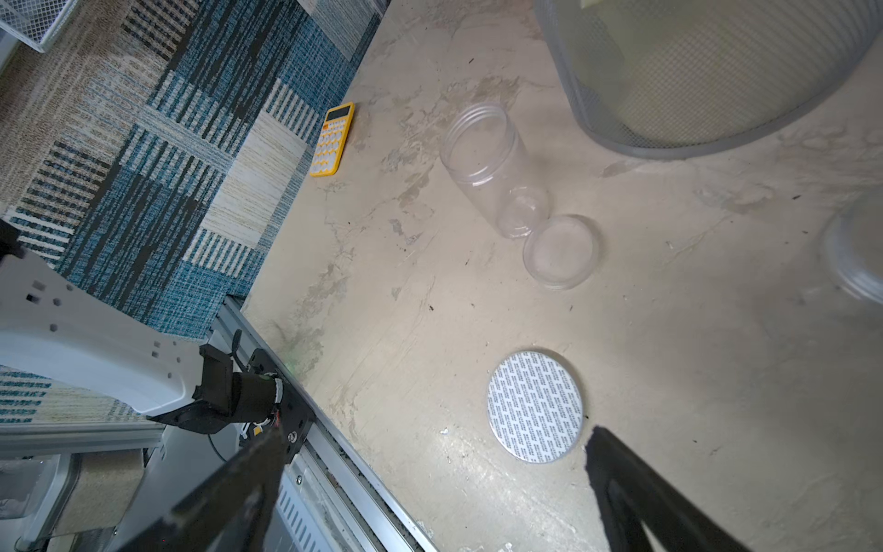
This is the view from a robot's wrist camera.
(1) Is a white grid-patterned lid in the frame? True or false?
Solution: True.
